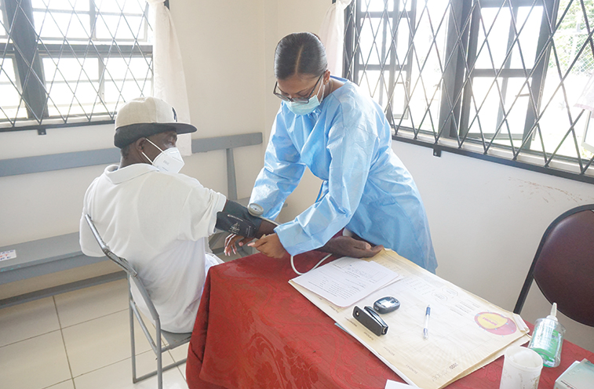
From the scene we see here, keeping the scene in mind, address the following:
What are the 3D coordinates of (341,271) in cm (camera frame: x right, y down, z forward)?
(13, 23, 118)

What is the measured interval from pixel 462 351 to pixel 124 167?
42.8 inches

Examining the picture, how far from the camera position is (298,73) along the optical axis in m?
1.20

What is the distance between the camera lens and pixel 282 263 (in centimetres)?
126

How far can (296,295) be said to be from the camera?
1084 mm

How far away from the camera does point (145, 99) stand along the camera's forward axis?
1.30 m

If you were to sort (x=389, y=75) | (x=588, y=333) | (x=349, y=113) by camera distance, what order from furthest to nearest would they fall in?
(x=389, y=75) → (x=588, y=333) → (x=349, y=113)

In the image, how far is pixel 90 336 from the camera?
6.95ft

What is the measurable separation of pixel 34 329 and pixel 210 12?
2.28 m

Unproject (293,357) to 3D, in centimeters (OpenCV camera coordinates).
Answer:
(-1, 37, 89)

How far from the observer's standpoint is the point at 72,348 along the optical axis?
6.65 ft

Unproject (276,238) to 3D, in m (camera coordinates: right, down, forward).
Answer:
(-0.06, 0.14, 1.20)

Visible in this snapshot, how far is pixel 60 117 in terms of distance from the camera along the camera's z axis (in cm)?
247

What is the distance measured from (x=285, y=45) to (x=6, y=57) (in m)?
2.00

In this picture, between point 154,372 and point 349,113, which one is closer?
point 349,113

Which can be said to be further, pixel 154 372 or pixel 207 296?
pixel 154 372

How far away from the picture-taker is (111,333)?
2.15 m

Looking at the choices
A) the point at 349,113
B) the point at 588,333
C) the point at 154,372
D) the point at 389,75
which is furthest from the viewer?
the point at 389,75

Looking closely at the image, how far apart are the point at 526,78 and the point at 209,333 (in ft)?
5.34

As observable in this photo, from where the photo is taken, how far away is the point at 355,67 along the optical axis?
8.44 feet

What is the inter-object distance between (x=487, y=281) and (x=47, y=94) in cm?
271

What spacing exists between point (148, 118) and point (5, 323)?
1.80 metres

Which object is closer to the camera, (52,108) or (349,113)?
(349,113)
